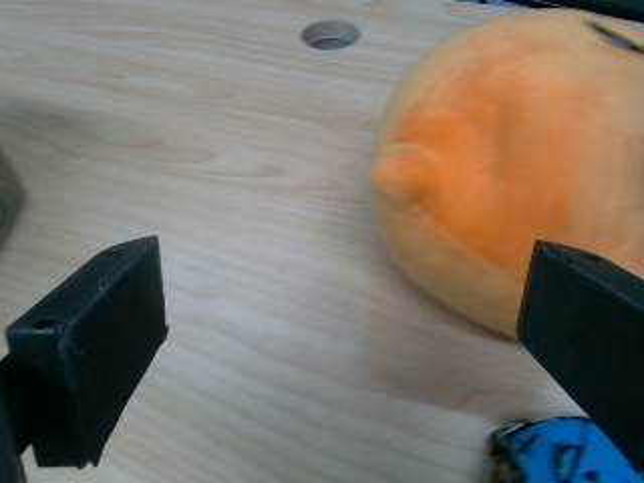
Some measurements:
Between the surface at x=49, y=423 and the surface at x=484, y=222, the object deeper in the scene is the surface at x=484, y=222.
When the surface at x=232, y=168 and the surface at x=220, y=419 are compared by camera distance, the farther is the surface at x=232, y=168.
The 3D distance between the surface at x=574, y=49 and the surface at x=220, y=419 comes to twenty centimetres.
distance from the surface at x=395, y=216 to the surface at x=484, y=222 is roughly three centimetres
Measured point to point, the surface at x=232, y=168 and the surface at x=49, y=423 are twenty-three centimetres apart.
